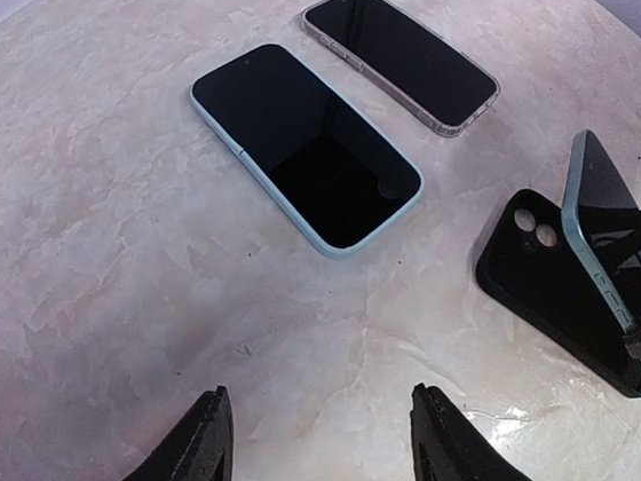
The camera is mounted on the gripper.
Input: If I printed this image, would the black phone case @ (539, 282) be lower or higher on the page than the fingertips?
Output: higher
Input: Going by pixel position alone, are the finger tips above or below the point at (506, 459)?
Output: above
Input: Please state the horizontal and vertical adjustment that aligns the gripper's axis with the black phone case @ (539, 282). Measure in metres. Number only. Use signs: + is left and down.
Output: [-0.129, 0.043]
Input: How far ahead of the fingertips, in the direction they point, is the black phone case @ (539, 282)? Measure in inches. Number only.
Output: 4.1
